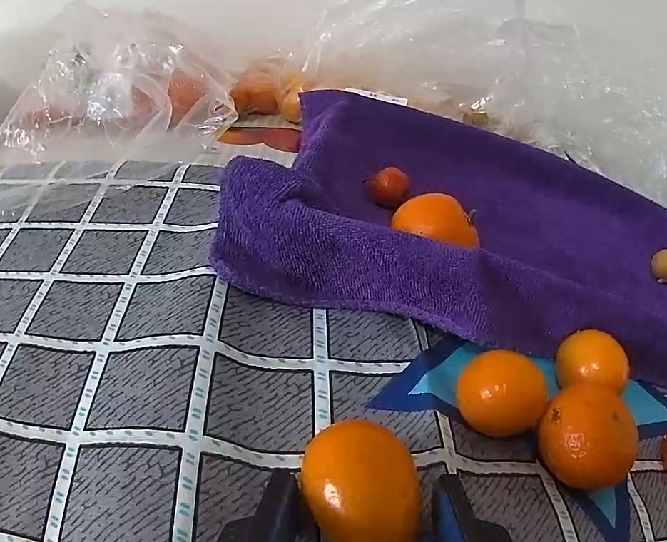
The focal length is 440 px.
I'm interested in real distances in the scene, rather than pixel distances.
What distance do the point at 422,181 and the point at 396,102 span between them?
11.0 centimetres

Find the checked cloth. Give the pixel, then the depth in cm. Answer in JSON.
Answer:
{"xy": [16, 379], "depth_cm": 12.8}

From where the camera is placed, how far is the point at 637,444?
0.395ft

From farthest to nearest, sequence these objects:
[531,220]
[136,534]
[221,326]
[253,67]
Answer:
1. [253,67]
2. [531,220]
3. [221,326]
4. [136,534]

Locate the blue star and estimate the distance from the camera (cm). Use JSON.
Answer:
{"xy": [429, 379], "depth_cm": 15.7}

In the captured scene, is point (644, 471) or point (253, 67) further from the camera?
point (253, 67)

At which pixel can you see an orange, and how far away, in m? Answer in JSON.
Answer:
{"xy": [362, 491], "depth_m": 0.093}

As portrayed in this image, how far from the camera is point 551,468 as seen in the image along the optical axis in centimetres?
12.5

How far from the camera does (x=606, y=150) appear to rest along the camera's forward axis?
403 mm

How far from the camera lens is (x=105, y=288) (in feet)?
0.57

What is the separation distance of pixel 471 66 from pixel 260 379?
38.5 cm

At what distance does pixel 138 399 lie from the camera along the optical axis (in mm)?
129

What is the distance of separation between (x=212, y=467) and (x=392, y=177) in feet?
0.60

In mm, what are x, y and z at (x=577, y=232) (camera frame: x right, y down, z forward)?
(180, -37, 294)

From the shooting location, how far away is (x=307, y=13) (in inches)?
15.85

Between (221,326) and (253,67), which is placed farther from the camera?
(253,67)

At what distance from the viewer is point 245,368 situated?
0.15m

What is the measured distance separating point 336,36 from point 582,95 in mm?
250

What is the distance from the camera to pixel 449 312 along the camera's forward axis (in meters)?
0.17

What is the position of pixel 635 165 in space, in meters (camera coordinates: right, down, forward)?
(0.331, -0.142, 0.405)
